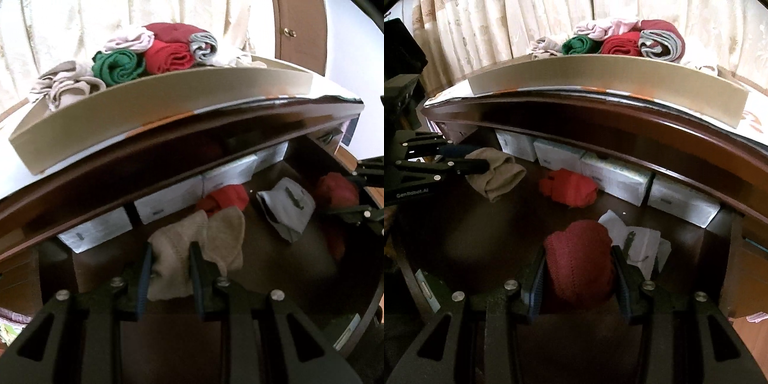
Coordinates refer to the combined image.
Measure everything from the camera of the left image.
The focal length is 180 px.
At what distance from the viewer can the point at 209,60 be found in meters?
0.217

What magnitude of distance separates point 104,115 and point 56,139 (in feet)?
0.101

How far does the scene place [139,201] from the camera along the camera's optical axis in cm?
20.4

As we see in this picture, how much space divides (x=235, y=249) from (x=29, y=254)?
194 millimetres

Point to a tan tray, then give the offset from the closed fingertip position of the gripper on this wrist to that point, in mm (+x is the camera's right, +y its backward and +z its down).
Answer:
(146, 118), offset (-11, 26, -87)

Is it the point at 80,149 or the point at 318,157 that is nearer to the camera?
the point at 80,149

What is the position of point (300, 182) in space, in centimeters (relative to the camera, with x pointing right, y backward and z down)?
(20.0, -28.9, -2.0)

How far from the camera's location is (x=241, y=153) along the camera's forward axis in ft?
0.558

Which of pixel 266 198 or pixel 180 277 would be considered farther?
pixel 266 198

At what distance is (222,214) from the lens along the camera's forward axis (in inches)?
5.71

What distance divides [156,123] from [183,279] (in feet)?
0.329

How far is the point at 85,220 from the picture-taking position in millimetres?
126

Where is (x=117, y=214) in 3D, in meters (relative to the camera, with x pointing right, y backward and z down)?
(-0.087, -0.198, 0.026)

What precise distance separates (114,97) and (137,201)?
139mm

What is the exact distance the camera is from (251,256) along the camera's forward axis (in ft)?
0.671

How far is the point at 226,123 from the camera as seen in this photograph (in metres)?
0.121

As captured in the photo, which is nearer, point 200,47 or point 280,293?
point 280,293

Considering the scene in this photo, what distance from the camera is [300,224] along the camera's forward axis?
21.0cm
